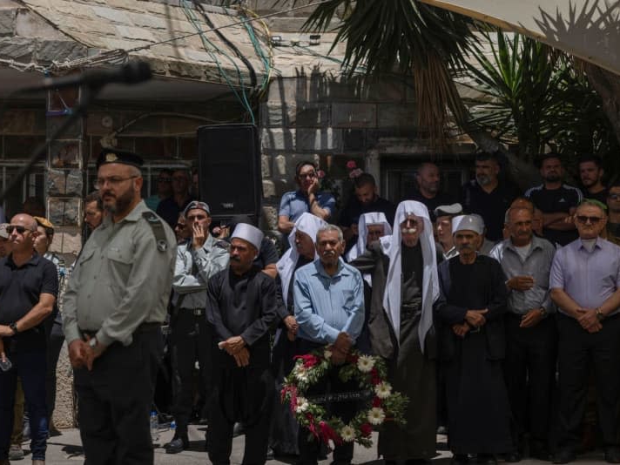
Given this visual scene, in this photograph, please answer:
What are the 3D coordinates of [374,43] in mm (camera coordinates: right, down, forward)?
(576, -1705, 10617)

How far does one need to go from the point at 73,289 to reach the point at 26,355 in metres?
1.89

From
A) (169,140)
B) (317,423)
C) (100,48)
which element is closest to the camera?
(317,423)

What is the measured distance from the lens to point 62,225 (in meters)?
10.3

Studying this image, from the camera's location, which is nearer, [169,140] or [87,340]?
[87,340]

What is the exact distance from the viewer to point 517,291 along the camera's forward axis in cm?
838

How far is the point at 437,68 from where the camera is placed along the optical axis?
10.5 meters

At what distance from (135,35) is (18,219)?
3.37 meters

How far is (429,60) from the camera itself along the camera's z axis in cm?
1052

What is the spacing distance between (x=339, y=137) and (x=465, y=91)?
132cm

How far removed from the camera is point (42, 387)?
789cm

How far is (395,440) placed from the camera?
803 cm

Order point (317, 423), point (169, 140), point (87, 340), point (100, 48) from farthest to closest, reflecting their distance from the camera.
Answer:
point (169, 140) → point (100, 48) → point (317, 423) → point (87, 340)

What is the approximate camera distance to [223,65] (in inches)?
436

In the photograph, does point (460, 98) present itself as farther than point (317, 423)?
Yes

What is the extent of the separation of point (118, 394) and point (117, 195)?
40.0 inches

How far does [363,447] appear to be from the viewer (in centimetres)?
870

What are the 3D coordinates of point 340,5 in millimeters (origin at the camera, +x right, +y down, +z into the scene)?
(307, -2315, 12039)

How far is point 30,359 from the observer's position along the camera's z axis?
785 cm

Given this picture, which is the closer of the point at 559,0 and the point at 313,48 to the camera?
the point at 559,0

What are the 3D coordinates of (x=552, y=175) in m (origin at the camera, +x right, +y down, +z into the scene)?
(1.99, -0.47, 9.67)

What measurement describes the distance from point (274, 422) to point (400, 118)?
376 cm

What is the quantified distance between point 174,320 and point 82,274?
3.00 meters
